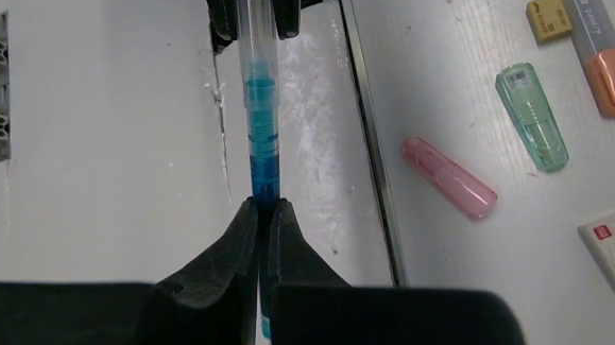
Q1. Of the pink marker at (x=474, y=199) and the blue pen at (x=257, y=41), which has the smaller depth?
A1. blue pen

Q2. Tell me the actual length of the pink marker at (x=474, y=199). (in m) Round it.
A2. 0.08

Q3. width of the pink marker at (x=474, y=199)? (in m) Round it.
A3. 0.02

